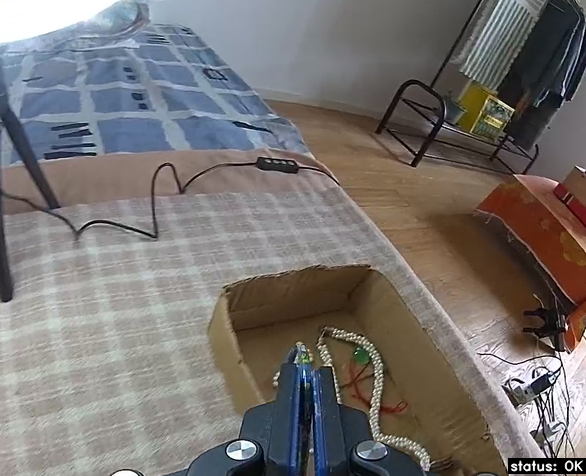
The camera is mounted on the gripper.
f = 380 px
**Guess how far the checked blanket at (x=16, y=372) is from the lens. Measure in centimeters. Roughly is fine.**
22 cm

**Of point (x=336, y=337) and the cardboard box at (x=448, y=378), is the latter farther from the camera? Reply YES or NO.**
NO

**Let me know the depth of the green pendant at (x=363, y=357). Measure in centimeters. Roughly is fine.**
34 cm

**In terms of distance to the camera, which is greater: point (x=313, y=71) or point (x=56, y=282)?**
Point (x=313, y=71)

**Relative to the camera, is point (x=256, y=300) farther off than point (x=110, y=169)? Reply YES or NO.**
NO

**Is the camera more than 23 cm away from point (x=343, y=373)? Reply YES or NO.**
YES

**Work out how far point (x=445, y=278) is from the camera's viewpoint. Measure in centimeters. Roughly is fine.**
116 cm

